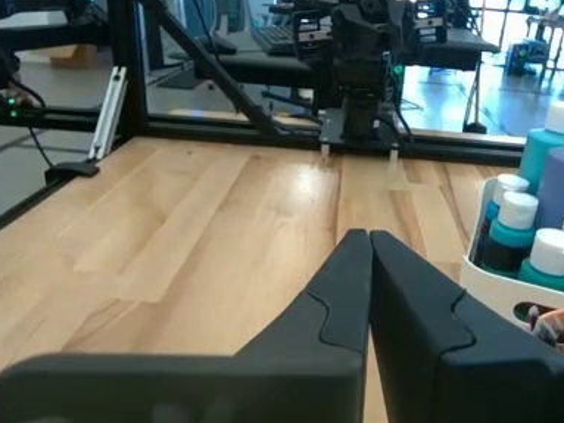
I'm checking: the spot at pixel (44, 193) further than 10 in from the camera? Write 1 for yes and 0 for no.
1
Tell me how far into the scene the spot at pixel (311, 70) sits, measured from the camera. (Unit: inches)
Depth: 44.0 in.
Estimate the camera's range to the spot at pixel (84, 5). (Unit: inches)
35.2 in, roughly.
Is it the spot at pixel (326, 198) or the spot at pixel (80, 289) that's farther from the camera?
The spot at pixel (326, 198) is more distant.
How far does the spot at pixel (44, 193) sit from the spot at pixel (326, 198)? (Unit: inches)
Looks like 13.0 in.
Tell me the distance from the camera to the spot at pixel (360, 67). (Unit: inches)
About 26.8 in.
